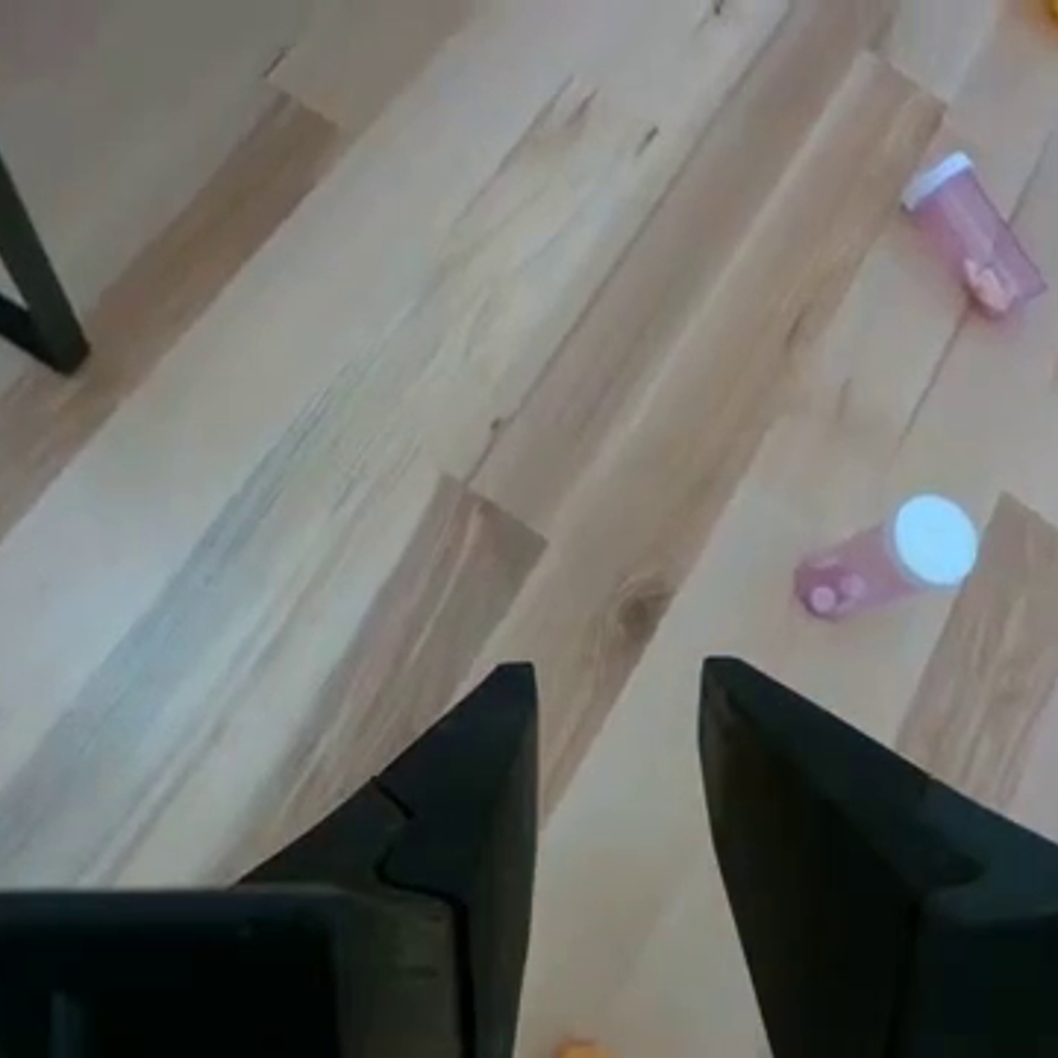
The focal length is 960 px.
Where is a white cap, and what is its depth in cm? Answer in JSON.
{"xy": [927, 530], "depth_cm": 26.5}
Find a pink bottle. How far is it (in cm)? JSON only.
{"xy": [947, 204], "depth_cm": 36.4}
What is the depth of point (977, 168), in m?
0.390
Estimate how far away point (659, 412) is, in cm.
32.6
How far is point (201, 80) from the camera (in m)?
0.320
